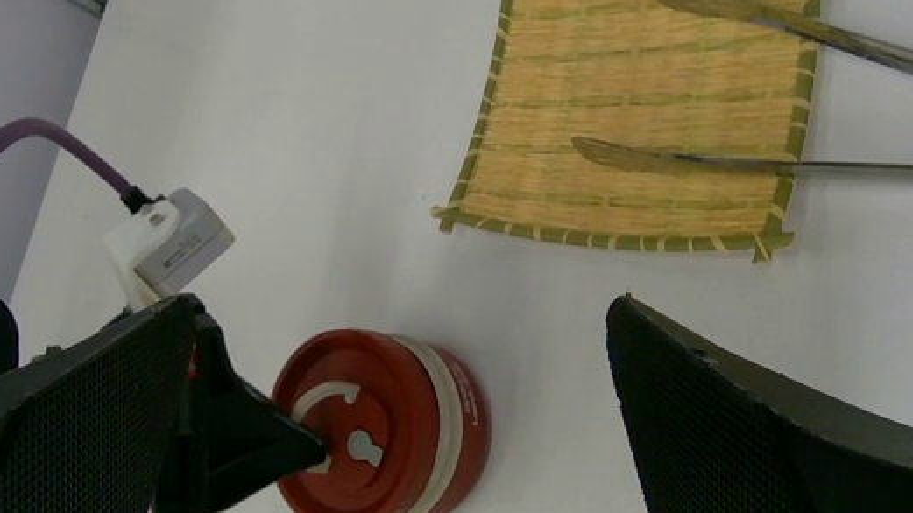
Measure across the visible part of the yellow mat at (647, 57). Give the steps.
True span: about 21.4 cm
Endpoints: (494, 38), (814, 79)
Span in the image = sqrt((814 - 494)^2 + (79 - 38)^2) = 323 px
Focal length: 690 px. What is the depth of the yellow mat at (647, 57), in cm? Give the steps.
Distance from the camera = focal length * true span / span in the image = 690 * 21.4 / 323 = 45.7 cm
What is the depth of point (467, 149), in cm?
50.4
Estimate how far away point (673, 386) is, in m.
0.112
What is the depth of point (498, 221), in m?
0.450
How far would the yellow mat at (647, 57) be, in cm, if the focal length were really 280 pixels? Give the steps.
Distance from the camera = focal length * true span / span in the image = 280 * 21.4 / 323 = 18.6 cm
